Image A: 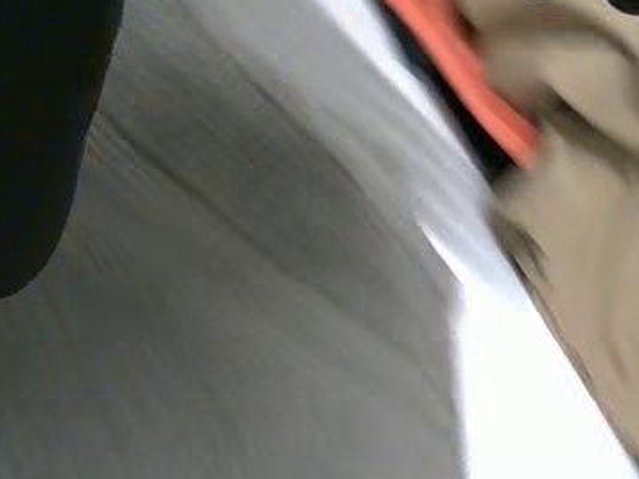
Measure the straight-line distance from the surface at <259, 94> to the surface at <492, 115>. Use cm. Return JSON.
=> {"value_cm": 18.9}
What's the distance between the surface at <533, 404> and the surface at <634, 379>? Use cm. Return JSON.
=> {"value_cm": 15.1}
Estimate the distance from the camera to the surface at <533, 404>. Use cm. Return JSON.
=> {"value_cm": 35.9}
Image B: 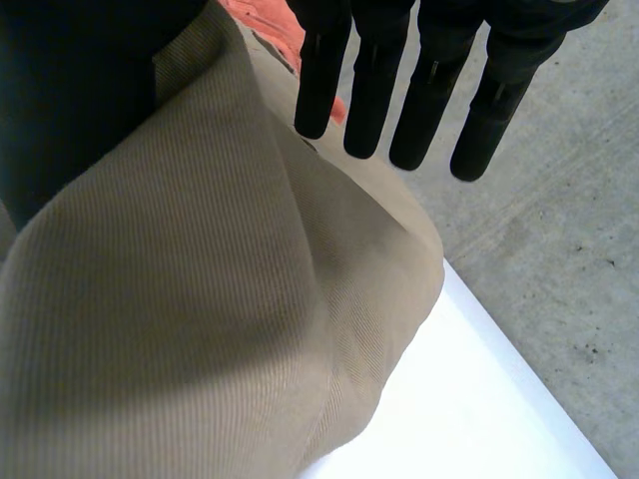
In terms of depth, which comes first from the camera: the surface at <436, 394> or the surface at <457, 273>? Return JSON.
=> {"value": "surface at <436, 394>"}
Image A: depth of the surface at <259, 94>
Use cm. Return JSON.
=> {"value_cm": 29.1}
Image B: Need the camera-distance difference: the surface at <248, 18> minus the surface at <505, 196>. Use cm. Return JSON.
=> {"value_cm": -18.7}
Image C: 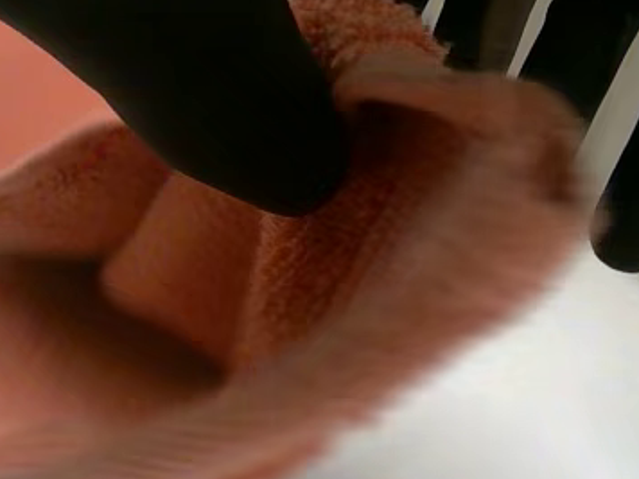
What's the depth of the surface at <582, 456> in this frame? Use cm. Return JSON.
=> {"value_cm": 31.2}
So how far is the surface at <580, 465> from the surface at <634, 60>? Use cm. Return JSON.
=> {"value_cm": 46.0}
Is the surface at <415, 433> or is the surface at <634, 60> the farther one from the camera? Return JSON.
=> {"value": "surface at <634, 60>"}
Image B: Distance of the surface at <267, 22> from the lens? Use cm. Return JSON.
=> {"value_cm": 42.9}
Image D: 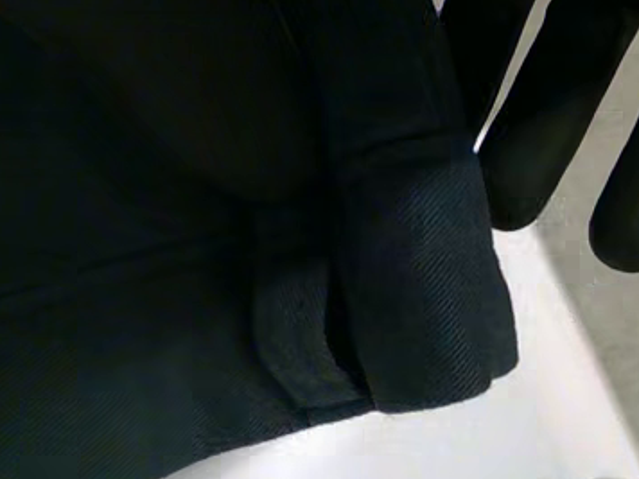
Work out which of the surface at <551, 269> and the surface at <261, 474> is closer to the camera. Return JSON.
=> {"value": "surface at <261, 474>"}
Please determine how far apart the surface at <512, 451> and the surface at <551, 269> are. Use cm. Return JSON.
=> {"value_cm": 24.2}
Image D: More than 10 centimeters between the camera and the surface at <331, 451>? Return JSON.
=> {"value": true}
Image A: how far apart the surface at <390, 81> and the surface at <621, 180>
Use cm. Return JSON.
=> {"value_cm": 20.1}
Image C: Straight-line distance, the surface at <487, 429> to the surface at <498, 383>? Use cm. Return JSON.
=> {"value_cm": 3.9}
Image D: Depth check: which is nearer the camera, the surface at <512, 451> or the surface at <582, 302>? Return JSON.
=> {"value": "surface at <512, 451>"}
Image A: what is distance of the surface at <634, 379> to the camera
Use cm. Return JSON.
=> {"value_cm": 46.6}
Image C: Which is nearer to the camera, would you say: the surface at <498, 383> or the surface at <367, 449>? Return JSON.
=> {"value": "surface at <367, 449>"}
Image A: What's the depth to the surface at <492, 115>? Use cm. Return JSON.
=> {"value_cm": 42.7}
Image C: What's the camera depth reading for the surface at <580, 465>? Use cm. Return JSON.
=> {"value_cm": 30.7}
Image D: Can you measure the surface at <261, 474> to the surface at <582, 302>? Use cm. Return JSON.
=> {"value_cm": 42.8}
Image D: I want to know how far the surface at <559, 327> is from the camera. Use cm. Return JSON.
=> {"value_cm": 54.8}
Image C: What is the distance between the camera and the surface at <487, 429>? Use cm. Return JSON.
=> {"value_cm": 30.4}
